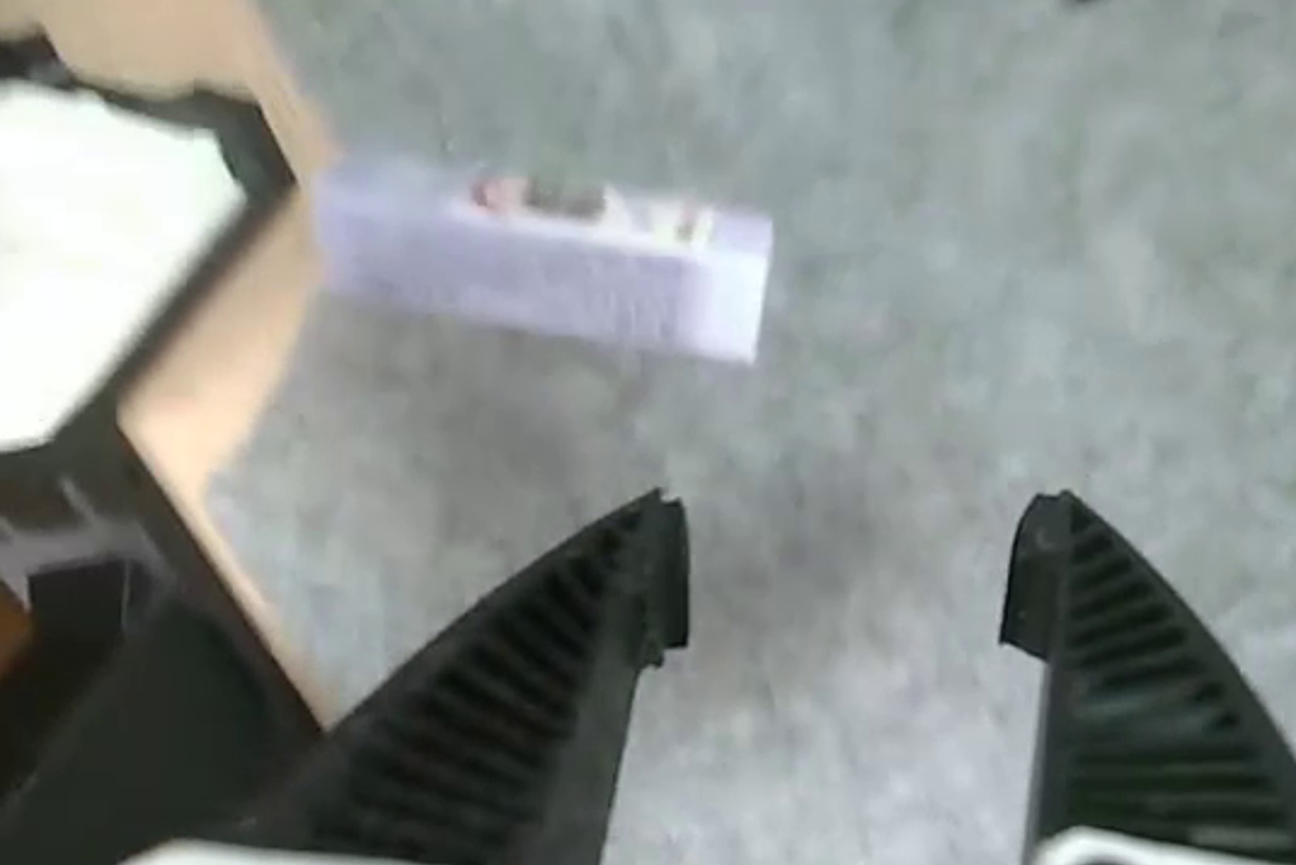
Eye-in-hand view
<question>From end to end, how long is the lavender block in millimetres? A rough figure will do. Just the number.</question>
<answer>63</answer>
